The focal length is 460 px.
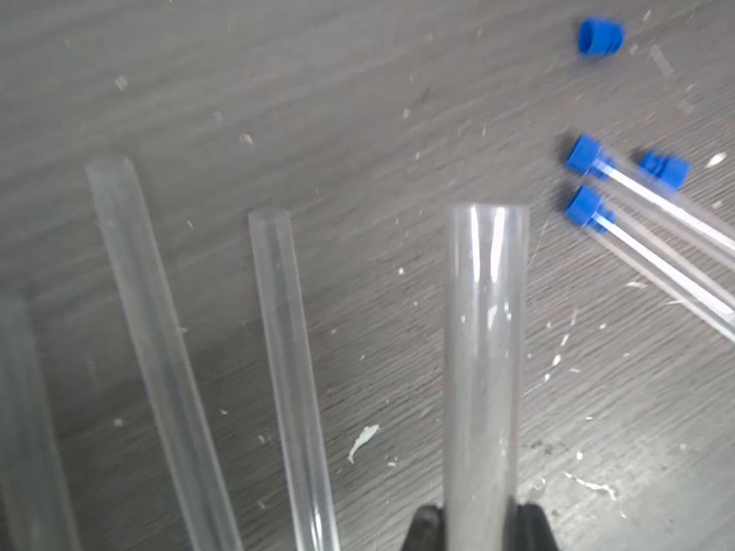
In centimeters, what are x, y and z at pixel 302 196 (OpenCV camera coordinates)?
(-2.4, -3.1, 20.6)

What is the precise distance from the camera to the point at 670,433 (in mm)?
181

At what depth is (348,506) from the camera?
183 mm

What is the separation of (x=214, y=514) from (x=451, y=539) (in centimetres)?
12.7

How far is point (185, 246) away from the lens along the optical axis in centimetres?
20.3

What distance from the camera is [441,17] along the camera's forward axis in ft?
0.722

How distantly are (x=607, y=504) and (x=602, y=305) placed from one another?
0.263 feet

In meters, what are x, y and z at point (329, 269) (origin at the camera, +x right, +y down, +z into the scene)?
(-0.013, -0.002, 0.200)

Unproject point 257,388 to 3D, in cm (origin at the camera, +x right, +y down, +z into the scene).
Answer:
(-4.0, 4.1, 19.2)

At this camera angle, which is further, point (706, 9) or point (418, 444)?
point (706, 9)

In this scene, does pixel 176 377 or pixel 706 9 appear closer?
pixel 176 377

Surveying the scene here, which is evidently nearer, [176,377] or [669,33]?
[176,377]

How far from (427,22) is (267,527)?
214mm

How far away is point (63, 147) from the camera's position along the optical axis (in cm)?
21.2

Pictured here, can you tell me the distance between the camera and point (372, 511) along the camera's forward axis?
0.182 m

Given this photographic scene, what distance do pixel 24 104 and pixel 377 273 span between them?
152mm

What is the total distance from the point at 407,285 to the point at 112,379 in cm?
11.4

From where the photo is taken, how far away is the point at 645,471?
179 mm

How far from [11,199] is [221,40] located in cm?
9.9

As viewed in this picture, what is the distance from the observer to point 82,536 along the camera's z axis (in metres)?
0.185

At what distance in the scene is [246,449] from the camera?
188mm
